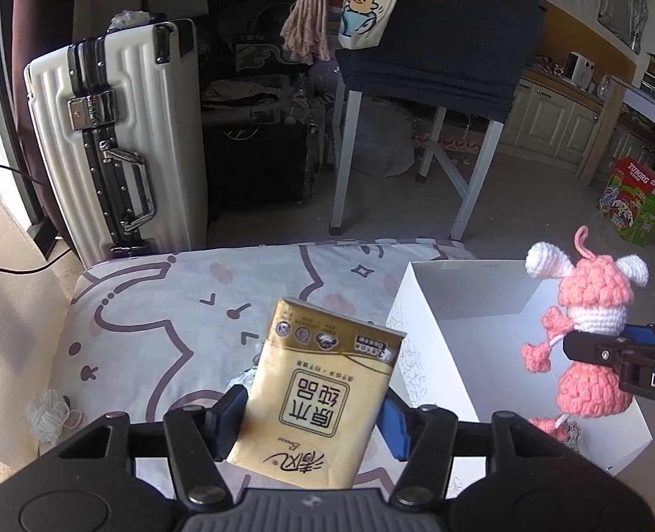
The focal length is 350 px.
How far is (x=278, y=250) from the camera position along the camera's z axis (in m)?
0.56

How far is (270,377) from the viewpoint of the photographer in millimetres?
125

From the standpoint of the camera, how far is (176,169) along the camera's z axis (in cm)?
48.4

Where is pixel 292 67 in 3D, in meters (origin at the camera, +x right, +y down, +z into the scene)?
(-0.119, -0.738, 1.143)

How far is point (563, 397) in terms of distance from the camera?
176 mm

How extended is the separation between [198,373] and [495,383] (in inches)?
15.61

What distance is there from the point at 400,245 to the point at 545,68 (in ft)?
6.16

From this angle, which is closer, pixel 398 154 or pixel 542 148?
pixel 398 154

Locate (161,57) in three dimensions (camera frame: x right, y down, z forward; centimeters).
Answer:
(-20.9, -28.3, 36.5)

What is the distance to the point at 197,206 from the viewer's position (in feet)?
2.08

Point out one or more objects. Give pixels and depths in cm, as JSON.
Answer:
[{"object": "white suitcase", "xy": [123, 141], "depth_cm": 42.4}, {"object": "printed cloth", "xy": [161, 324], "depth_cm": 44.3}, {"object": "dark cover", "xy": [433, 62], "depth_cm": 60.1}, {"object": "yellow tissue pack", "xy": [319, 391], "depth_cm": 12.4}, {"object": "box", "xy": [430, 353], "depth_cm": 35.1}, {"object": "doll", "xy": [589, 329], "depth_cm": 16.9}]

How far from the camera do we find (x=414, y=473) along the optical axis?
0.209 ft

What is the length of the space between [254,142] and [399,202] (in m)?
0.49

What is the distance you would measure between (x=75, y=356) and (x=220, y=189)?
604 millimetres

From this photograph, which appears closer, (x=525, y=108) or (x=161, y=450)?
(x=161, y=450)

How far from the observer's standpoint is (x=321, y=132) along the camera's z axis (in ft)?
3.00

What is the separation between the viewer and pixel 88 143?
405 millimetres

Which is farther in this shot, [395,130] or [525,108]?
[525,108]
